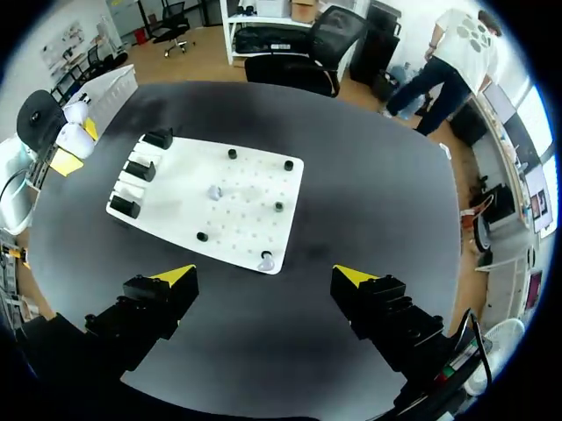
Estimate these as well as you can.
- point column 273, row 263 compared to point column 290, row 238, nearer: point column 273, row 263
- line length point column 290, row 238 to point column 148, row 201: 0.21 metres
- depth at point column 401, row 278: 0.21 metres
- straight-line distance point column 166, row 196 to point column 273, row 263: 0.17 metres
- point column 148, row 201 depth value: 0.23 metres
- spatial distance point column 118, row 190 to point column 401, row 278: 0.47 metres
